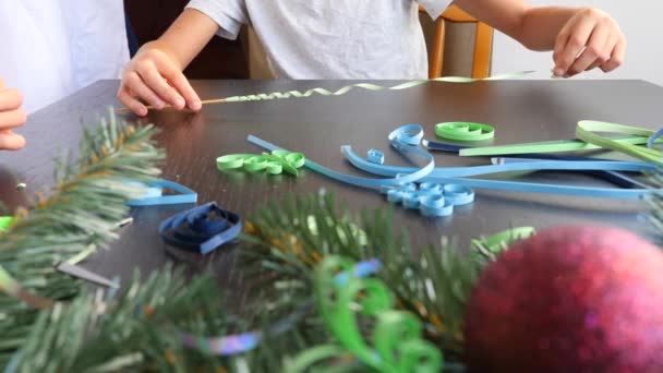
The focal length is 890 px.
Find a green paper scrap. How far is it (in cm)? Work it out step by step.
Pixel: (364, 86)
Endpoints: (220, 99), (532, 71)
Span in the image = √((532 − 220)² + (99 − 71)²) = 313 px
Real span ≈ 30.9 cm
Distance = focal length × real span / span in the image = 890 × 30.9 / 313 = 87.9 cm
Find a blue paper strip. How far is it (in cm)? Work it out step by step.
Pixel: (201, 228)
Endpoints: (159, 233), (241, 224)
Span in the image = √((241 − 159)² + (233 − 224)²) = 82 px
Real span ≈ 4.7 cm
Distance = focal length × real span / span in the image = 890 × 4.7 / 82 = 51.0 cm
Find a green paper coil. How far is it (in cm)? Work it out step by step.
Pixel: (465, 131)
Endpoints: (435, 130), (494, 132)
Span in the image = √((494 − 435)² + (132 − 130)²) = 59 px
Real span ≈ 4.7 cm
Distance = focal length × real span / span in the image = 890 × 4.7 / 59 = 70.9 cm
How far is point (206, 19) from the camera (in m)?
1.18
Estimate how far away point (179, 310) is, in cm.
36.5
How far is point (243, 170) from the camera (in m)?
0.63
